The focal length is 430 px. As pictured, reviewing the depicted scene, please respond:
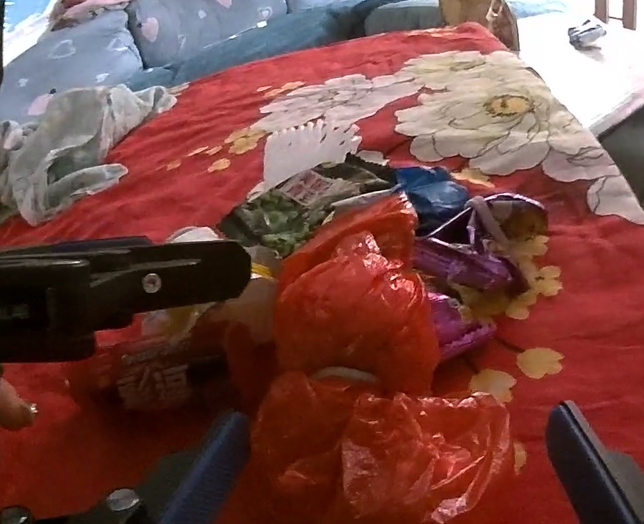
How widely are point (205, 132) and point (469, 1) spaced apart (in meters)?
0.797

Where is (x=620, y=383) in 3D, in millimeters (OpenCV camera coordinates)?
(105, 42, 120)

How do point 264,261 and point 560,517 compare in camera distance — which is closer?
point 560,517

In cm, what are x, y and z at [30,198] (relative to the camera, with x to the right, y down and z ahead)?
(-34.5, -8.2, 41.5)

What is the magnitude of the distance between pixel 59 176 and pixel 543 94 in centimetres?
50.8

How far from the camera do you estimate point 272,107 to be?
43.7cm

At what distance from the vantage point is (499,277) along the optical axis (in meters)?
0.160

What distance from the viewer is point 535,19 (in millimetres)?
1261

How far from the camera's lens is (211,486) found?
8.2cm

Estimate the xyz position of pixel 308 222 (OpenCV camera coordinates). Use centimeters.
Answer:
(-0.6, -1.7, 18.4)

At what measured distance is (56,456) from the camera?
163 mm

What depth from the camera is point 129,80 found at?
2026 millimetres

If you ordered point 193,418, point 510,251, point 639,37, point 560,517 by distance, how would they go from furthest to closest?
1. point 639,37
2. point 510,251
3. point 193,418
4. point 560,517

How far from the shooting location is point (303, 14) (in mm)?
2144

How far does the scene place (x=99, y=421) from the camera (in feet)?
0.565

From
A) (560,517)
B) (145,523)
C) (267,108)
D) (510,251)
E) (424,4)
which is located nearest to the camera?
(145,523)

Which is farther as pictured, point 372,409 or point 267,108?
point 267,108

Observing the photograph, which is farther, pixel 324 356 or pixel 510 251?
pixel 510 251

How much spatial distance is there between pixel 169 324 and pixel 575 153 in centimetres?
24.8

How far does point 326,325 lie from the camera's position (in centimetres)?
12.0

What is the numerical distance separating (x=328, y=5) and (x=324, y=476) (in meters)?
2.677

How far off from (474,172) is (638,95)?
74.2cm

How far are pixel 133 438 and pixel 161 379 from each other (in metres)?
0.035
